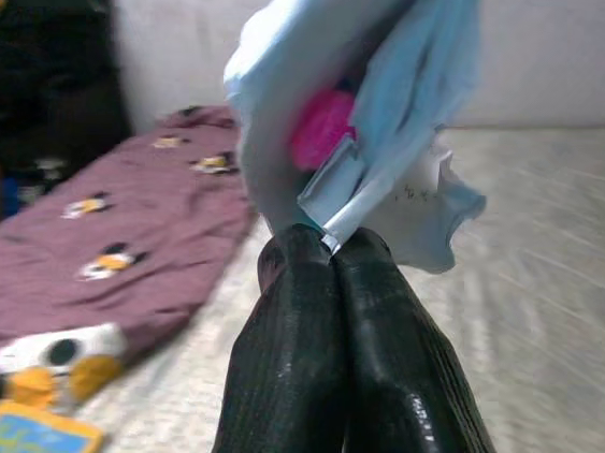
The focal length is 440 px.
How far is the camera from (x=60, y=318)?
2.378ft

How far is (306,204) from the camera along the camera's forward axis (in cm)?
10.3

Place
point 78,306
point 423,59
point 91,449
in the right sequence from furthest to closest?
point 78,306 > point 91,449 > point 423,59

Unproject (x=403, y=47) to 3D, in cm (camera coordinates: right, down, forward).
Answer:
(2.1, -3.7, 9.0)

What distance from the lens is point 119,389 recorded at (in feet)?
1.984

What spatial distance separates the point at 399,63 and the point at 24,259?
104.8 cm

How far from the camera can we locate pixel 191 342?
0.669m

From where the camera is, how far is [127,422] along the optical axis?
55.5 centimetres

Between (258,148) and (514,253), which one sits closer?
(258,148)

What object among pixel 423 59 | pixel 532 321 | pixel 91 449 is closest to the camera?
pixel 423 59

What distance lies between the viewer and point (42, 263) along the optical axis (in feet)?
2.977

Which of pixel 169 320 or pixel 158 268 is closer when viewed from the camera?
pixel 169 320

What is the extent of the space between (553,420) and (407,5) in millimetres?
558

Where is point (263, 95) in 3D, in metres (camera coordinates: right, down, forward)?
(-0.008, -0.026, 0.087)

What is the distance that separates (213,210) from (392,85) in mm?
943

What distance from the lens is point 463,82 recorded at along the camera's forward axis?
8.9 cm

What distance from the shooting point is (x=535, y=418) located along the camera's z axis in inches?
19.99

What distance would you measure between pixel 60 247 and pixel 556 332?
0.955 meters

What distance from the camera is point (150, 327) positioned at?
0.645m

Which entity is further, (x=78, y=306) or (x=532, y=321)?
(x=78, y=306)

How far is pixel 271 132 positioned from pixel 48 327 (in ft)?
2.479

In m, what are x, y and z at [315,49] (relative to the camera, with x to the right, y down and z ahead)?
(0.002, -0.035, 0.087)

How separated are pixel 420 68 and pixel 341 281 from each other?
4.8 cm
